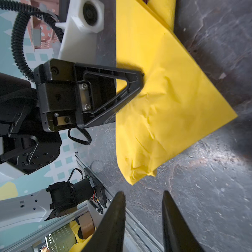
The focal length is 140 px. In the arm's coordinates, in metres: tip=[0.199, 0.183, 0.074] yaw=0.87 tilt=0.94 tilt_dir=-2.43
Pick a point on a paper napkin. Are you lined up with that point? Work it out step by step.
Paper napkin: pixel (163, 109)
Spot straight below the gripper: (197, 164)
Offset right in the image: about -0.016 m
Offset up in the image: about 0.051 m
Image right, in the arm's axes = (cos(yaw), sin(yaw)) = (cos(0.87), sin(0.87)) = (0.645, 0.764)
Image up, in the arm's axes = (-sin(yaw), cos(yaw)) = (-0.764, 0.645)
Move = offset right * image right + offset up * image up = -0.016 * (0.645, 0.764) + 0.051 * (-0.764, 0.645) = (-0.049, 0.021) m
Goal = tip + move = (0.199, 0.183) + (-0.049, 0.021) = (0.150, 0.204) m
Distance to move = sqrt((-0.049)^2 + 0.021^2) = 0.053 m
Lined up (within 0.02 m)? 0.053 >= 0.02, so no
